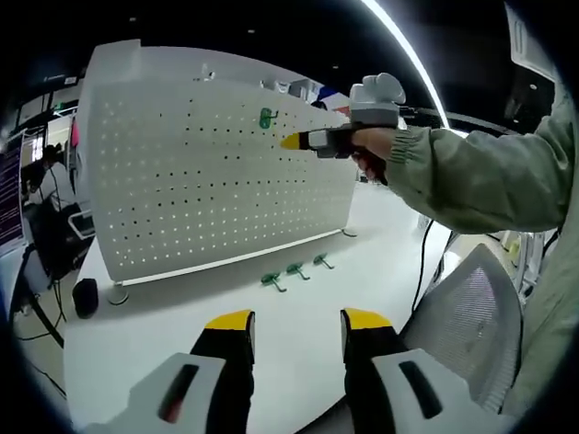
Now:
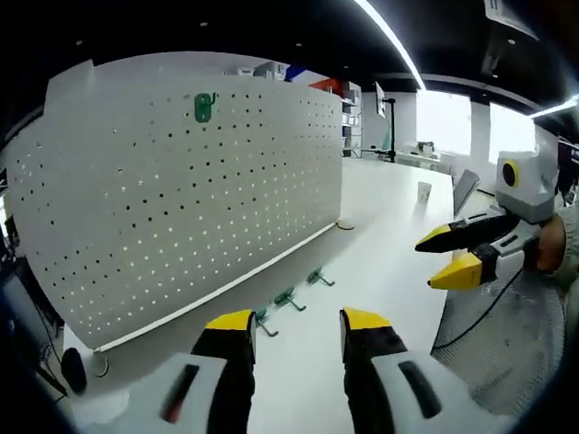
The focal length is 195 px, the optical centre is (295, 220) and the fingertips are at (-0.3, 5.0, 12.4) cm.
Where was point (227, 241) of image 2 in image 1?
[250, 220]
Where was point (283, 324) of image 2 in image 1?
[290, 286]
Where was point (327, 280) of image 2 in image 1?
[329, 265]
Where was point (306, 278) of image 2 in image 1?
[313, 259]
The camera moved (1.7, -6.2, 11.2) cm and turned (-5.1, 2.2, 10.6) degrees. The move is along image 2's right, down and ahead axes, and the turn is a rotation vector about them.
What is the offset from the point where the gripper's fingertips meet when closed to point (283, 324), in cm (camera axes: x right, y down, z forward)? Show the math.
In image 1: (290, 286)
Lens distortion: too large to triangulate
Estimated depth ≈ 26.8 cm
Right of the camera ≈ -2.0 cm
Down from the camera ≈ 15.9 cm
From the fingertips = (right, down, depth) - fingertips = (-2.0, 15.9, 26.8) - (-0.3, 5.0, 12.4) = (-1.7, 10.9, 14.4) cm
Between the fingers? no
